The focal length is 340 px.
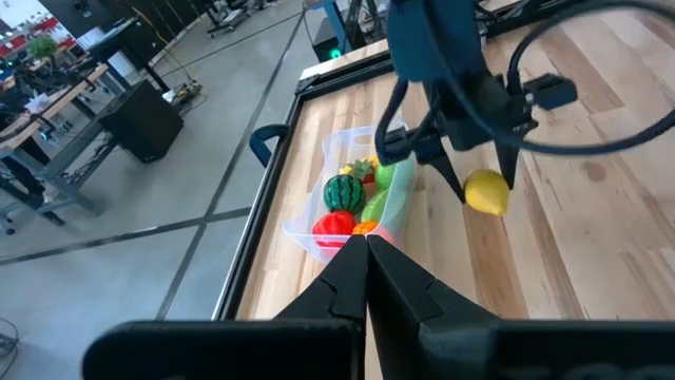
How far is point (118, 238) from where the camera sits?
2.291 metres

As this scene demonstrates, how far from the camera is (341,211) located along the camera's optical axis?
0.440 metres

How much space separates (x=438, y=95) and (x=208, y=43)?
5260mm

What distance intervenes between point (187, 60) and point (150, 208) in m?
2.902

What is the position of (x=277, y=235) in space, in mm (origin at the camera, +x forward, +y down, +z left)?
(539, 68, 98)

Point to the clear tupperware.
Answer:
[336, 206]

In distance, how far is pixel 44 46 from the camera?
8.469 feet

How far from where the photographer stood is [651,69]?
453 millimetres

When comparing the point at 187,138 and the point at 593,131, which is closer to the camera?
the point at 593,131

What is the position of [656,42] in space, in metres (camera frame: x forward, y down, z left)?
(0.480, -0.213, -0.448)

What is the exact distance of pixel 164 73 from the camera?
13.161 ft

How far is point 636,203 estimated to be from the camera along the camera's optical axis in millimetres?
345

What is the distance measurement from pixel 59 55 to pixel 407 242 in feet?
11.534

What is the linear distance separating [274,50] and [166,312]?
2886 mm

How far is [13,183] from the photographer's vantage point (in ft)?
9.804

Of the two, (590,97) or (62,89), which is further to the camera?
(62,89)

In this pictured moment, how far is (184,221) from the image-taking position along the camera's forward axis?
2093mm

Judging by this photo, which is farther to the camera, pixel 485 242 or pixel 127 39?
pixel 127 39
